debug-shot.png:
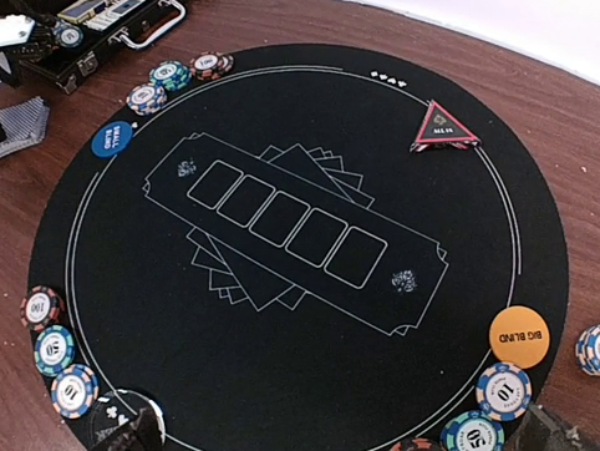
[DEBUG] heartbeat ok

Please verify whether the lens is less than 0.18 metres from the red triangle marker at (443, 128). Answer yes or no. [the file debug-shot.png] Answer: no
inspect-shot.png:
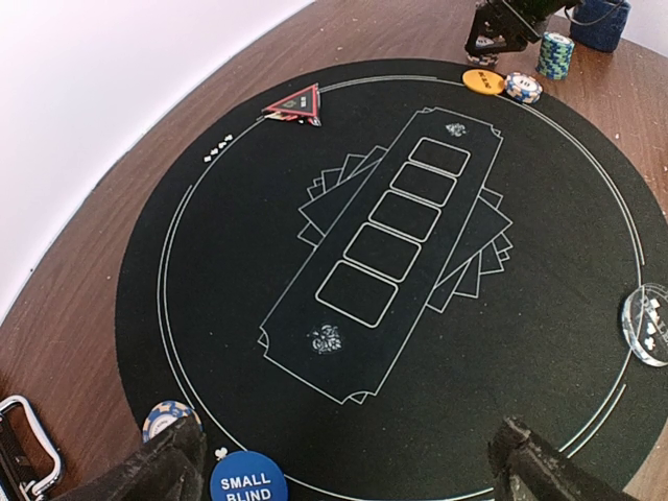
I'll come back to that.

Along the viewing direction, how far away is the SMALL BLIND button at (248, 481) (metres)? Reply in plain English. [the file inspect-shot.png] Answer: The SMALL BLIND button at (248, 481) is at a depth of 0.170 metres.
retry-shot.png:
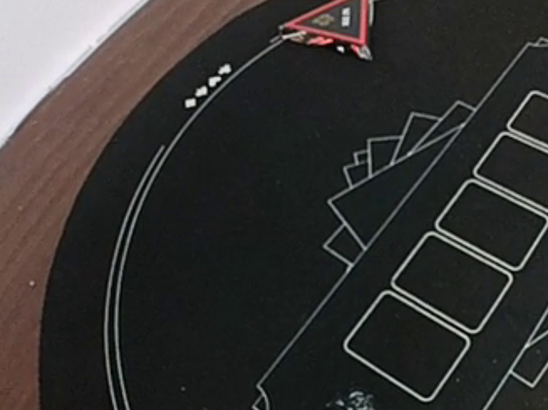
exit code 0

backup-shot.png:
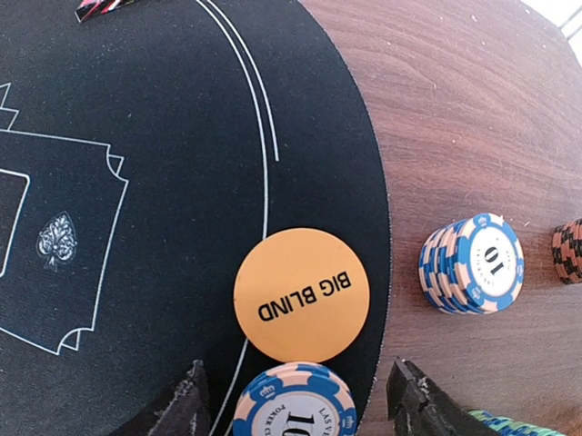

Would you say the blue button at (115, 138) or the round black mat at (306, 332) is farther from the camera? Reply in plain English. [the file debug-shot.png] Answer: From the camera's viewpoint, the farther of the blue button at (115, 138) and the round black mat at (306, 332) is the blue button.
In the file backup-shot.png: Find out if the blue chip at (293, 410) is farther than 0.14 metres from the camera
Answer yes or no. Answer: no
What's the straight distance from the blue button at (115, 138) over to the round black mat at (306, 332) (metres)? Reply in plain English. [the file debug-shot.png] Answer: The real-world distance between the blue button at (115, 138) and the round black mat at (306, 332) is approximately 0.284 metres.
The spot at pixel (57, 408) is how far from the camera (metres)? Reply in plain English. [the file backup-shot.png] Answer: Seen from the camera, the spot at pixel (57, 408) lies at a depth of 0.078 metres.
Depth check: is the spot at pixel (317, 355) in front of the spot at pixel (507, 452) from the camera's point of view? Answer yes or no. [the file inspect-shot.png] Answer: no
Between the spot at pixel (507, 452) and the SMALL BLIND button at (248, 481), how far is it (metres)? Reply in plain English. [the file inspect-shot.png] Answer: Taking depth into account, the SMALL BLIND button at (248, 481) and the spot at pixel (507, 452) are 0.153 metres apart.
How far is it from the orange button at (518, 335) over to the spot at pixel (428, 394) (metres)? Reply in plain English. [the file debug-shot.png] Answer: Between the orange button at (518, 335) and the spot at pixel (428, 394), the distance is 0.080 metres.
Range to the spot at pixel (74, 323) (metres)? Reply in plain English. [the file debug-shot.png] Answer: The depth of the spot at pixel (74, 323) is 0.313 metres.
